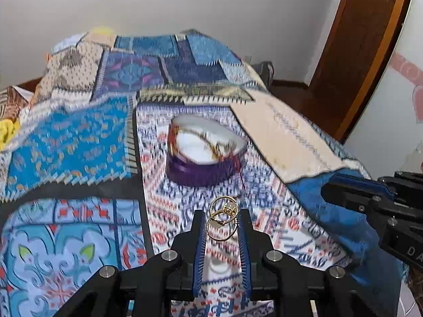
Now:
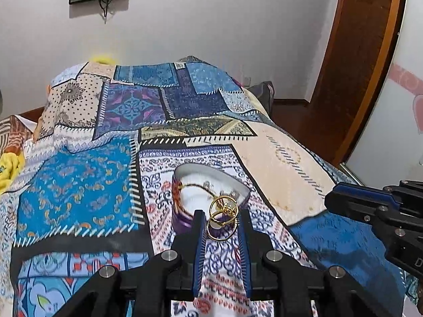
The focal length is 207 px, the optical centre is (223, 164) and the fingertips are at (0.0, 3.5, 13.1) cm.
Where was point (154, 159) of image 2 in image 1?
[151, 114]
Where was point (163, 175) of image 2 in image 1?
[159, 128]
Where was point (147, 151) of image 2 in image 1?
[145, 106]
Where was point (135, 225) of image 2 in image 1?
[127, 173]
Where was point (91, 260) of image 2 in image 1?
[78, 205]
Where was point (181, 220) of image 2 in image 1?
[176, 162]
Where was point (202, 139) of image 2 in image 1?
[201, 99]
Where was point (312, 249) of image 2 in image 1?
[311, 207]
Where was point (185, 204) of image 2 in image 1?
[181, 150]
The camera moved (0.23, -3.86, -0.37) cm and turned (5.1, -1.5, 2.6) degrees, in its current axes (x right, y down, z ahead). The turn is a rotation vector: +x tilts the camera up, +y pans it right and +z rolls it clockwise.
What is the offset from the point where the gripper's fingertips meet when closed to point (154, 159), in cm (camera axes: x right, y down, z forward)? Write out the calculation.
In image 1: (151, 114)
Lens distortion: too large to triangulate
Estimated depth: about 31.1 cm
Right of the camera: about -10.8 cm
Down from the camera: about -0.7 cm
From the fingertips = (right, down, depth) - fingertips = (-10.8, -0.7, 31.1) - (0.0, 3.5, 13.1) = (-10.8, -4.2, 18.0) cm
If I closed now, would that point be between the fingertips? no
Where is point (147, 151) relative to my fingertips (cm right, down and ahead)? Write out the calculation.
In image 1: (145, 106)
Lens distortion: too large to triangulate
Estimated depth: about 32.1 cm
Right of the camera: about -12.3 cm
Down from the camera: about -2.2 cm
From the fingertips = (right, down, depth) - fingertips = (-12.3, -2.2, 32.1) - (0.0, 3.5, 13.1) = (-12.3, -5.7, 19.0) cm
If I closed now, would that point be between the fingertips? no
